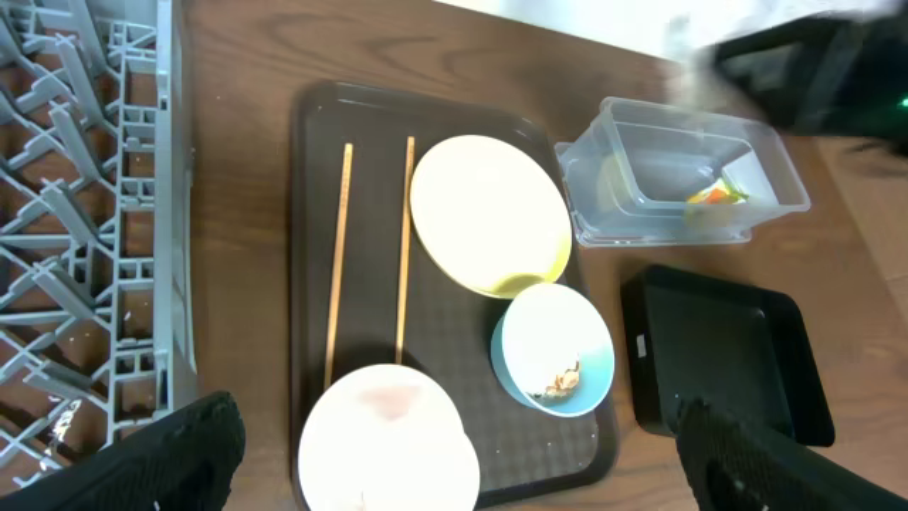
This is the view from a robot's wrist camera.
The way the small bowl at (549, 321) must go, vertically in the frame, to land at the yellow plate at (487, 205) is up.
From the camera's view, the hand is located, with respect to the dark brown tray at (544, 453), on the left.
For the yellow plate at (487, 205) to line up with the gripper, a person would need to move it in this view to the left.
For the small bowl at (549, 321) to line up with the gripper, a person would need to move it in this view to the left.
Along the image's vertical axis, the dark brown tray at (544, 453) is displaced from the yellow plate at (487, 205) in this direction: down.
